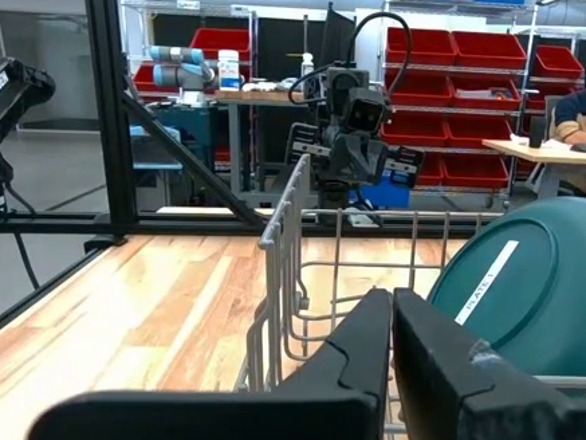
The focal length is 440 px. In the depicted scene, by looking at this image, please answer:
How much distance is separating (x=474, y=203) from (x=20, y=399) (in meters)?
3.927

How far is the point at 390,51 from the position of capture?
11.175 ft

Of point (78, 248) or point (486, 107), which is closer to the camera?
point (78, 248)

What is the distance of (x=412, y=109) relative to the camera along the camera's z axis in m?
3.431

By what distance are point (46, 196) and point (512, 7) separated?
4.120 meters

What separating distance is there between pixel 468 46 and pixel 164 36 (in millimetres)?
3058

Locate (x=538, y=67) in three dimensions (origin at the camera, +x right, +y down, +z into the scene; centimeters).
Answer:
(227.4, -141.7, 376.9)

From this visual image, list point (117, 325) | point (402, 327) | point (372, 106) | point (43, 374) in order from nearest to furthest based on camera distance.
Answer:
point (402, 327), point (43, 374), point (117, 325), point (372, 106)

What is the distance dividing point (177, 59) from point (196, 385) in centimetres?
246.7

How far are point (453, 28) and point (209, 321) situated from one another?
149.99 inches

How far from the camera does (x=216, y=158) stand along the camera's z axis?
285.1 centimetres

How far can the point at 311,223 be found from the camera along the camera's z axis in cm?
79.5

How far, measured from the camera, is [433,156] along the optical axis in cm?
353.8

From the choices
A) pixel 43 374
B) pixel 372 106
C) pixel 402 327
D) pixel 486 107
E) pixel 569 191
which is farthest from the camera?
pixel 486 107

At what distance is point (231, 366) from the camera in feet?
1.351

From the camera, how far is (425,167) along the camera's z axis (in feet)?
11.735

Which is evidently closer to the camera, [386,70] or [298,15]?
[386,70]

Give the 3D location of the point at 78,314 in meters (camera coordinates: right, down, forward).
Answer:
(-0.235, 0.105, 0.511)

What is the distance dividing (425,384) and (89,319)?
500 millimetres

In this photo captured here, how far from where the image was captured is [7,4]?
14.676 ft

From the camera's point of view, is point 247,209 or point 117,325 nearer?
point 117,325

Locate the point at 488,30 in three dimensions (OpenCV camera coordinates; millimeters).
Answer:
(1690, -1640, 3566)

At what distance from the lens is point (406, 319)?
0.082 meters
